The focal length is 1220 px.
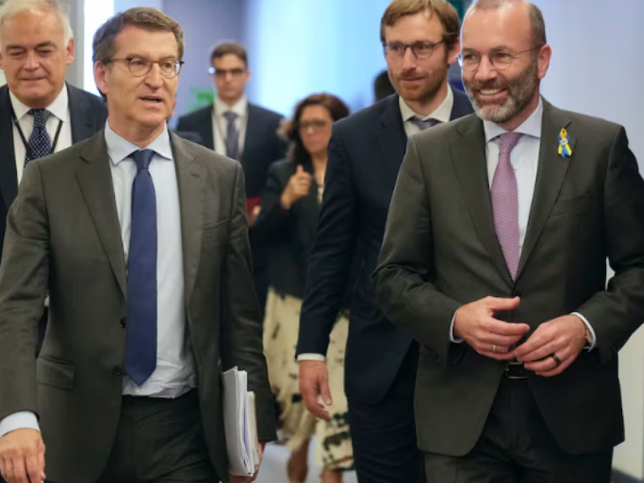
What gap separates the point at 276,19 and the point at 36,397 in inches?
439

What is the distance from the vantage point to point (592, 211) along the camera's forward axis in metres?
2.68

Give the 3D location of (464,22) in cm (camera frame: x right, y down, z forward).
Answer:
(34, -52, 289)

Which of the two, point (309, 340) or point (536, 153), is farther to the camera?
point (309, 340)

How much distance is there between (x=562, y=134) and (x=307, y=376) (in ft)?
3.70

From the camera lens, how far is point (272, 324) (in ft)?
19.7

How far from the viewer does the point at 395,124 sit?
11.4ft

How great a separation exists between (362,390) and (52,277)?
1.04 m

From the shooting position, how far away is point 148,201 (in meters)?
2.75

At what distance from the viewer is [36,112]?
3538 mm

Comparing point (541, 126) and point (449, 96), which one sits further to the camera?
point (449, 96)

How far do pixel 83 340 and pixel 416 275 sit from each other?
2.49ft

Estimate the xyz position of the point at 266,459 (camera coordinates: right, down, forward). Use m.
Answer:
(-0.30, 1.18, 6.58)

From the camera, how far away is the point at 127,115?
9.22 feet

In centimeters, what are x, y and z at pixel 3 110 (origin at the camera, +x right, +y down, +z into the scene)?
(-93, -38, 354)

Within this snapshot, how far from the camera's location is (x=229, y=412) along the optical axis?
2729 millimetres

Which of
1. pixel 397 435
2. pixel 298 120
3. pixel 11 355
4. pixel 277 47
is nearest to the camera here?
pixel 11 355

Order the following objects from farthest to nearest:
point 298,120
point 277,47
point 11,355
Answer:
point 277,47, point 298,120, point 11,355

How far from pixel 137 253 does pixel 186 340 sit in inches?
8.8

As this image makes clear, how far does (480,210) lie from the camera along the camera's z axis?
2702 millimetres

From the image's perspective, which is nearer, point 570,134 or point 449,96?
point 570,134

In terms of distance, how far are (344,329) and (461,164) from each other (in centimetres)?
254

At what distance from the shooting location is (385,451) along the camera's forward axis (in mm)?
3387
